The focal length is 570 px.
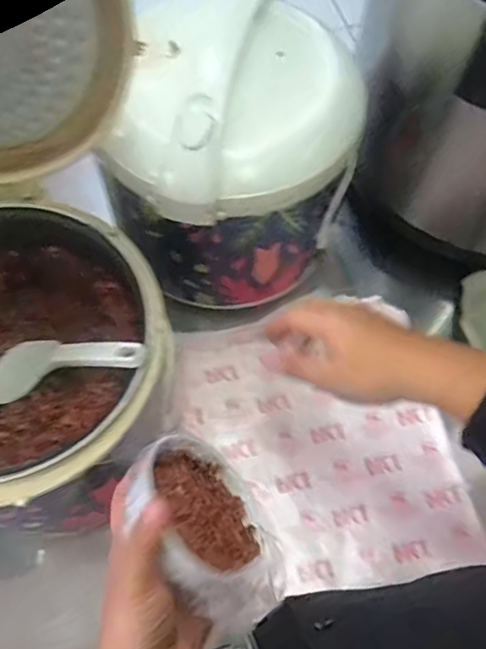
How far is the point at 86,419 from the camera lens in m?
0.422

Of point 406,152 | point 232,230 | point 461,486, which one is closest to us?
point 232,230

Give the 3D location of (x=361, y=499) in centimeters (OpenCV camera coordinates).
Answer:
(11.7, 17.3, 56.4)

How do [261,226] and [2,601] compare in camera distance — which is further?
[2,601]

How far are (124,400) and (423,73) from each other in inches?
16.80

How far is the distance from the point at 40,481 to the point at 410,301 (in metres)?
0.567

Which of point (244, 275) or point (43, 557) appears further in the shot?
point (43, 557)

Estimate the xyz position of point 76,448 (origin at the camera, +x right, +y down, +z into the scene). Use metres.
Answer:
(-0.117, 0.087, 0.396)

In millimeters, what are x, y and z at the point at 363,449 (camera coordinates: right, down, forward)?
(122, 128, 584)

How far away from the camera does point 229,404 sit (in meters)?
0.602

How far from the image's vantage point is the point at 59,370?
1.518 ft

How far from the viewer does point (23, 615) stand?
801mm

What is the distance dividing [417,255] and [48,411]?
1.530ft

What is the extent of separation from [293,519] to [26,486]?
27.1 centimetres

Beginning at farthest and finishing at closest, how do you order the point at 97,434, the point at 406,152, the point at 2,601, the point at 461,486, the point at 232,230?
the point at 2,601 > the point at 406,152 > the point at 461,486 > the point at 232,230 > the point at 97,434

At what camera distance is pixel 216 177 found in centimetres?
46.7

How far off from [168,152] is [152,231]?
0.308ft

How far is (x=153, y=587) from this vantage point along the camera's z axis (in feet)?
1.076

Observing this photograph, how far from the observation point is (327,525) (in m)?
0.552

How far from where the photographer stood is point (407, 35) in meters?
0.562

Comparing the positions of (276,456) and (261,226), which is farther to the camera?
(276,456)

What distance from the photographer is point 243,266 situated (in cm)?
55.9

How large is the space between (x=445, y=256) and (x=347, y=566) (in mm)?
362
